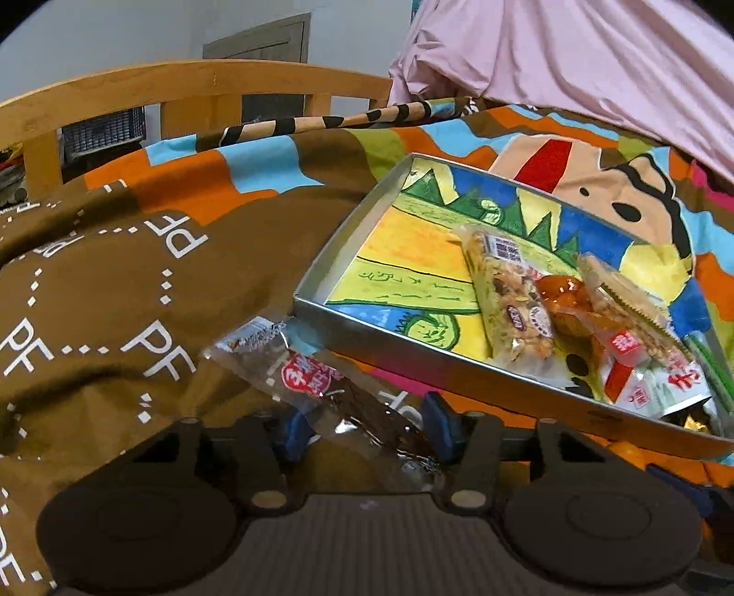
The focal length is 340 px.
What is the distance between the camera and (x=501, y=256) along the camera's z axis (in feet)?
0.72

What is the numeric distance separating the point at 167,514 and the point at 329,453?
3.19 inches

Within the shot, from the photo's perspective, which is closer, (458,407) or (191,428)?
(191,428)

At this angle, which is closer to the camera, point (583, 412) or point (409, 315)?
point (583, 412)

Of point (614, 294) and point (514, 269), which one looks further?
point (514, 269)

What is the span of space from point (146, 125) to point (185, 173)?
1890mm

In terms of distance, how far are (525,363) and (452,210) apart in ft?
0.63

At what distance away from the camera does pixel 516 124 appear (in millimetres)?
437

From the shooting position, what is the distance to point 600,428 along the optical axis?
0.499ft

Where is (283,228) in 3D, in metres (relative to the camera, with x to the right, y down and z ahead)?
(-0.052, -0.055, 0.197)

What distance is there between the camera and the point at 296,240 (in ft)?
0.65

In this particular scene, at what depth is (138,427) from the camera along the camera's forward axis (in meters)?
0.10

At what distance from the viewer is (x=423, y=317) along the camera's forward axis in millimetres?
216

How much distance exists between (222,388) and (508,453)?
4.72 inches

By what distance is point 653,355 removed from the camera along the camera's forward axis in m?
0.16

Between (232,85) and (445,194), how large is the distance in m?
0.32

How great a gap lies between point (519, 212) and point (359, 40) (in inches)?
41.66

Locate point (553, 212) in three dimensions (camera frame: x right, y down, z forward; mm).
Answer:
(194, -113, 310)

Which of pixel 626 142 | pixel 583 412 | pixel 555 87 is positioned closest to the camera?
pixel 583 412

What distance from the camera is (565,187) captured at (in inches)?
13.22

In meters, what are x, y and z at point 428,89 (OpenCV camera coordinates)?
(0.124, -0.481, 0.586)

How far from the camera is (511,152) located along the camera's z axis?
1.231 ft

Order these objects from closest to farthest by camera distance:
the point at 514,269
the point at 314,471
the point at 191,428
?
the point at 191,428 < the point at 314,471 < the point at 514,269
